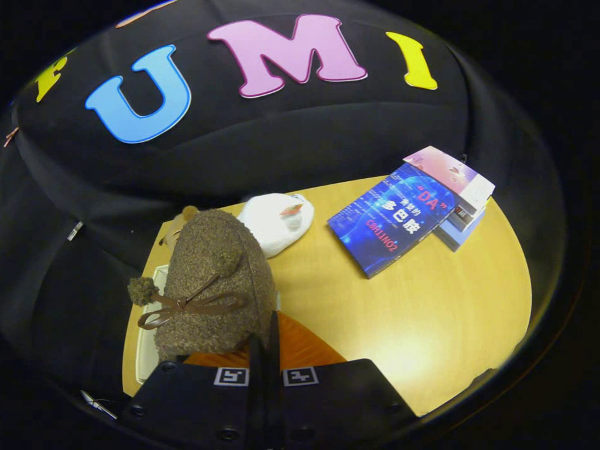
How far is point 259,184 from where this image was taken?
2.173 feet

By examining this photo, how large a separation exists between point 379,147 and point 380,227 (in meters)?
0.382

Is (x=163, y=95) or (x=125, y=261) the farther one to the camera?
(x=125, y=261)

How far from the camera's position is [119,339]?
50.7 cm

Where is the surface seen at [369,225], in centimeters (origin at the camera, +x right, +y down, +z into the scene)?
(14.5, 0.0, 41.4)

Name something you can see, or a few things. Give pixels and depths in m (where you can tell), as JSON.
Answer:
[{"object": "brown fuzzy shoe", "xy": [215, 281], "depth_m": 0.114}, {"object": "yellow wooden table", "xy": [425, 312], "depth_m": 0.305}, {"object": "storage box", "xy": [147, 349]}, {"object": "blue book", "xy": [394, 219], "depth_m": 0.395}]

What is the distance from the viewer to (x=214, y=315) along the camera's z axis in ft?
0.320

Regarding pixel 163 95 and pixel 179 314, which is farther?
pixel 163 95

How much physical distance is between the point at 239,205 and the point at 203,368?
2.063 ft

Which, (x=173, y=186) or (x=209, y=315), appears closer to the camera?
(x=209, y=315)

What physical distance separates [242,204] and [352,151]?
1.352 feet

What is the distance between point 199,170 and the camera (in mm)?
580

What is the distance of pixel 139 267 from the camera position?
0.776 meters

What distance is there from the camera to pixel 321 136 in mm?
556

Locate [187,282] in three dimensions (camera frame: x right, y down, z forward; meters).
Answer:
(-0.070, 0.042, 0.111)

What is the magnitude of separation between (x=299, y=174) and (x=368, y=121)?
0.996 ft

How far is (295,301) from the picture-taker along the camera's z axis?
1.266 ft

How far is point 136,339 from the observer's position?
14.55 inches
